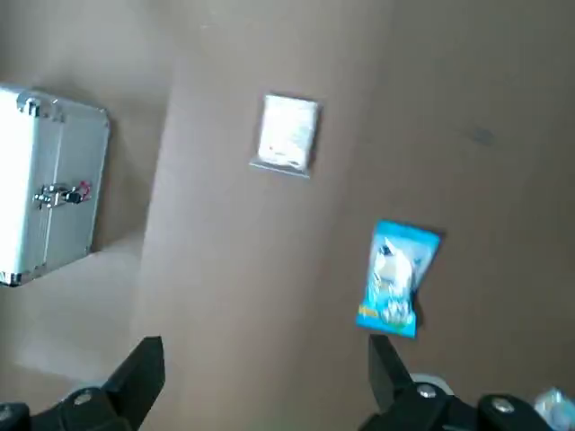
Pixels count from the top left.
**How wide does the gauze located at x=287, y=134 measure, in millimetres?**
91 mm

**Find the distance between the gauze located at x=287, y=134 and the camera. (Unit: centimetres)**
51.7 cm

